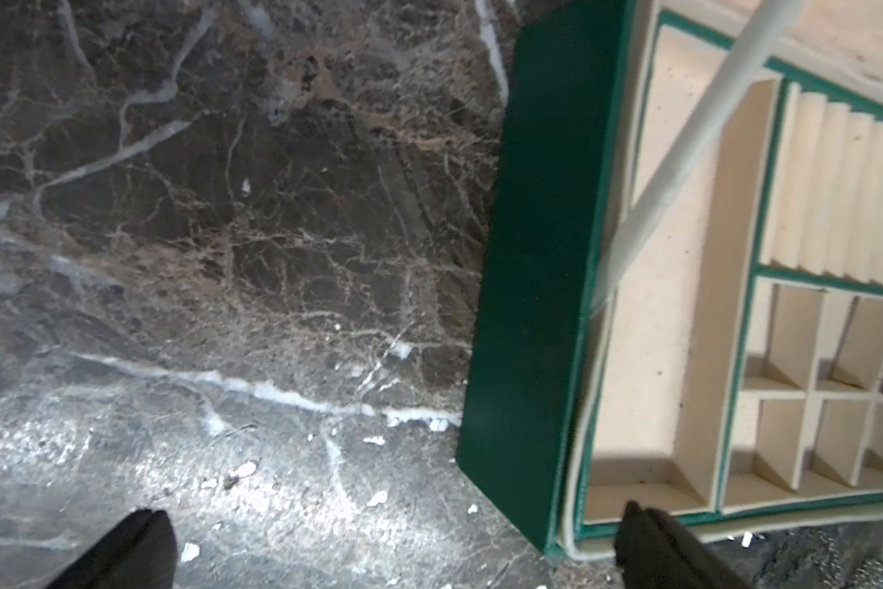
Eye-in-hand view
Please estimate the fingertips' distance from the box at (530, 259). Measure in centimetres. Estimated at 10.3 cm.
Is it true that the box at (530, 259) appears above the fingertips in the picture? Yes.
